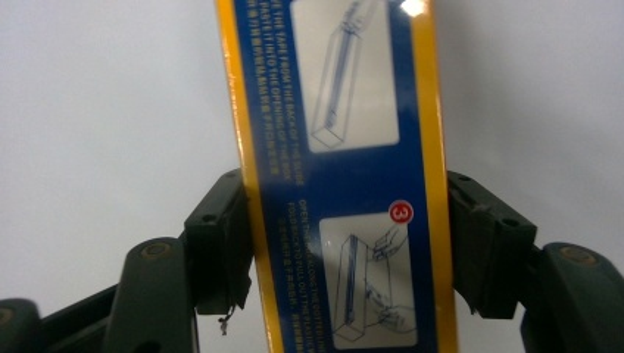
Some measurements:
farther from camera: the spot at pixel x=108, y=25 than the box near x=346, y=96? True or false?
True.
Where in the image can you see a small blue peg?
This photo doesn't show any small blue peg.
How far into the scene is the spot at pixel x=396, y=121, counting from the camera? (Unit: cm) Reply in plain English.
The spot at pixel x=396, y=121 has a depth from the camera of 7.8 cm.
